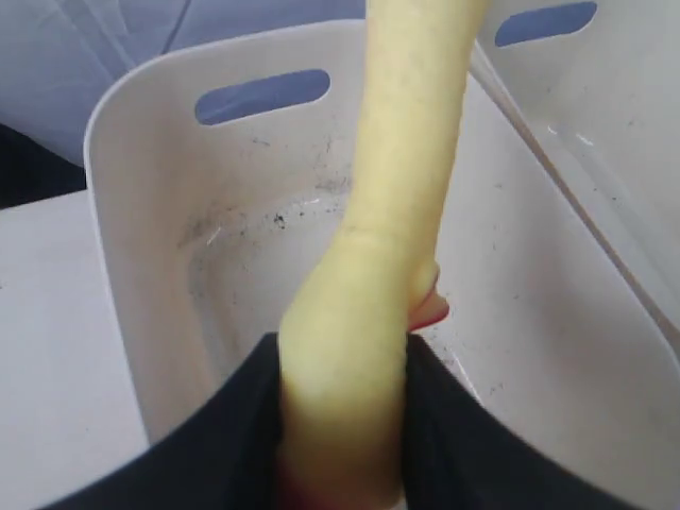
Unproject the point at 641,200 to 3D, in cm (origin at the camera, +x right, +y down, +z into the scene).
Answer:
(22.9, -2.3, 39.9)

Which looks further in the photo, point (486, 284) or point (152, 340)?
point (486, 284)

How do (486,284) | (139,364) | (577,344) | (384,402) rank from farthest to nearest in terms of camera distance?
(486,284) → (577,344) → (139,364) → (384,402)

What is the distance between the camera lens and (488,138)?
0.829ft

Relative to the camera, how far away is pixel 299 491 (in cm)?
9.4

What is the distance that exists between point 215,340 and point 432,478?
0.848ft

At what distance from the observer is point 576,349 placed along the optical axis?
228 mm

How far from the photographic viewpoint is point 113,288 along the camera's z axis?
180mm

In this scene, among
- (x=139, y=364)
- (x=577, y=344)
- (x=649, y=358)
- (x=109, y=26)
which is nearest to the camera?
(x=139, y=364)

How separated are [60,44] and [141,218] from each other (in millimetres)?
291

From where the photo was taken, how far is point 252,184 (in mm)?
341

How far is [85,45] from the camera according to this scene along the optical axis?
0.444 m

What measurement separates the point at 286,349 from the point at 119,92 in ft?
0.573

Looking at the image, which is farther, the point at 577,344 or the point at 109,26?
the point at 109,26

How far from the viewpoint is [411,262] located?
0.342 feet

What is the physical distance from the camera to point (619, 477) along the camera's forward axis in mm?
203

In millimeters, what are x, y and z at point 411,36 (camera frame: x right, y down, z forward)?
(15, -39, 105)

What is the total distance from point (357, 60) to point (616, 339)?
0.601 feet

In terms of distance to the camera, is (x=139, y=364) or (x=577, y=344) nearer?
(x=139, y=364)

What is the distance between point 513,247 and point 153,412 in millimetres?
176

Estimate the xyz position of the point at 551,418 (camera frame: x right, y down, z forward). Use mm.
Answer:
(103, 91, 256)

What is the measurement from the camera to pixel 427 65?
105 millimetres

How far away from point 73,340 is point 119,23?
0.872ft
